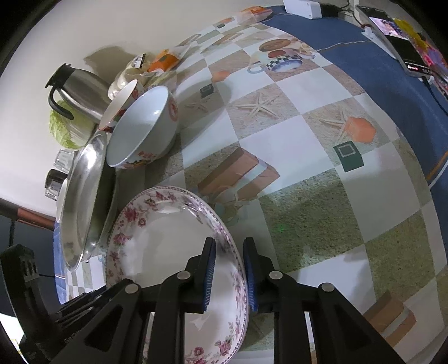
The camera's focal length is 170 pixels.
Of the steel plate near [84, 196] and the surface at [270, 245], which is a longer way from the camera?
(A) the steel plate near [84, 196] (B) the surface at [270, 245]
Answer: (A)
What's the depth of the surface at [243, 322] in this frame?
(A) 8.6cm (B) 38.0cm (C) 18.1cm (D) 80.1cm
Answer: (A)
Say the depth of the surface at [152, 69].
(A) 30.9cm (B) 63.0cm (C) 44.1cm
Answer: (A)
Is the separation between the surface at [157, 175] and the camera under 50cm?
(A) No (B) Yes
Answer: (B)
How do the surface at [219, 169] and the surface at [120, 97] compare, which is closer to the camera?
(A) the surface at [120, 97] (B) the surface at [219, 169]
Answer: (B)
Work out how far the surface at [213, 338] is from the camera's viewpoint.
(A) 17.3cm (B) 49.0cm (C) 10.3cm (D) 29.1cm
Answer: (C)
